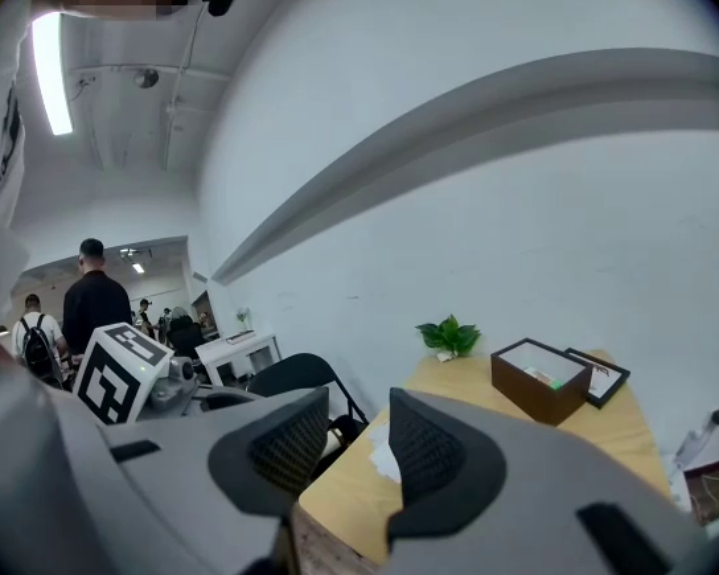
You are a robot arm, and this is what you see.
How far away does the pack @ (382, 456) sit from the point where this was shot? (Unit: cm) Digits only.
30.8
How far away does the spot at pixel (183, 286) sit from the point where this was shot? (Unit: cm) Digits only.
447.3
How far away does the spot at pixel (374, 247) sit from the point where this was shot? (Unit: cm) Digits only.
79.4
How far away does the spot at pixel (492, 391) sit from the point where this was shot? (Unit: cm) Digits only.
42.4
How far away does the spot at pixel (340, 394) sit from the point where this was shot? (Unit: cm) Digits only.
120.8
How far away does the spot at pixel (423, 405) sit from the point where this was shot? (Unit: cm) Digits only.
8.3
